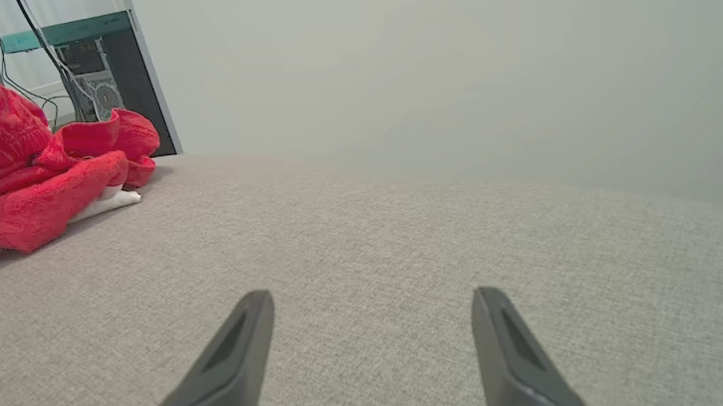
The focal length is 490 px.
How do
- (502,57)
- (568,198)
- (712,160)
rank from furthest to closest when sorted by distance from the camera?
(502,57), (712,160), (568,198)

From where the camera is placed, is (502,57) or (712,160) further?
(502,57)

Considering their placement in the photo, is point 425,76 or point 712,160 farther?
point 425,76

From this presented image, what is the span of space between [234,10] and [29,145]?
1.610 feet

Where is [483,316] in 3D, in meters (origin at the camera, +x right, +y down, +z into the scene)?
(0.024, 0.023, 0.097)

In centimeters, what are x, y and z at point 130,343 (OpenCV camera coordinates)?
(-9.5, 5.8, 20.1)

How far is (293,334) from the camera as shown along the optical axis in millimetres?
191

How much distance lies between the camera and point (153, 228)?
31.5 centimetres

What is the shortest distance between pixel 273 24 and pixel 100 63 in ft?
3.212

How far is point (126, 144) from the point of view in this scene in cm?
39.5

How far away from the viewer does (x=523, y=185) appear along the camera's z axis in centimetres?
32.0

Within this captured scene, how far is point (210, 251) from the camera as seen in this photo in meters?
0.270

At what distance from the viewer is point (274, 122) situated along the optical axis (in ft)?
2.617

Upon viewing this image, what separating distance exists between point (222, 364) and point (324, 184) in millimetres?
282

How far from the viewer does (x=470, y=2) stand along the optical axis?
54.6 cm

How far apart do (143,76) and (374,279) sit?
63.95 inches

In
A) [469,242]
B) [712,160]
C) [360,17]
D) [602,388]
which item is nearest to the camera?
[602,388]

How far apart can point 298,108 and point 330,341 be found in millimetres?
610

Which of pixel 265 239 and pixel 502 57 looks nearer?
pixel 265 239

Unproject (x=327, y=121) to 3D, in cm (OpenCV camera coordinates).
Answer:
(-5.1, -12.0, 73.4)

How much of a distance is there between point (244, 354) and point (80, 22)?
1.496 metres

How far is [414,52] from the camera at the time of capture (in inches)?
23.97

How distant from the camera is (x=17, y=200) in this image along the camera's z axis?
30.1cm
